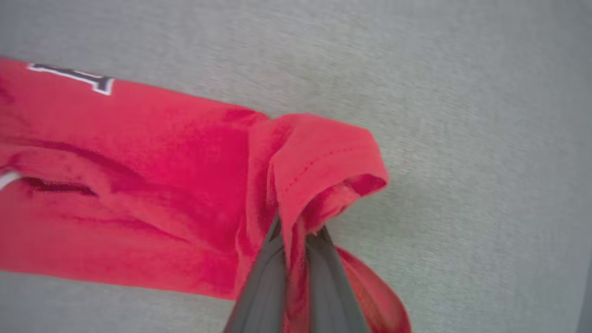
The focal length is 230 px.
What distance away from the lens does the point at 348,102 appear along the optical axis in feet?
0.553

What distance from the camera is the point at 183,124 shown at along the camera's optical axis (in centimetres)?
15.2

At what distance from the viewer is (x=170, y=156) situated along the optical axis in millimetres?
151

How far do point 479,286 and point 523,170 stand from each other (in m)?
0.099

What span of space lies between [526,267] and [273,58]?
25.0cm

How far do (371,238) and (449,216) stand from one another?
6.2 centimetres

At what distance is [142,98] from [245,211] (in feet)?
0.337

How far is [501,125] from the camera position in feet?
0.592

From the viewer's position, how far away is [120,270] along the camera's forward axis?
0.486 feet

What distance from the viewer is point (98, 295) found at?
0.153 meters

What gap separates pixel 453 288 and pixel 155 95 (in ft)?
0.819

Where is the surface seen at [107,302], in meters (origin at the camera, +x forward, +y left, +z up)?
(0.153, 0.129, -0.093)

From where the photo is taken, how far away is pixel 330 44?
0.173 m

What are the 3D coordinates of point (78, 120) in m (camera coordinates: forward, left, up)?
(0.147, 0.143, 0.031)

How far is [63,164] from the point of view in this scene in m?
0.143

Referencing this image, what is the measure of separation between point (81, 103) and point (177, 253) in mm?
119

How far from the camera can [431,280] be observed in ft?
0.533

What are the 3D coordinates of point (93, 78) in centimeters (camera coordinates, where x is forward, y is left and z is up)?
(15.2, 13.8, 6.1)
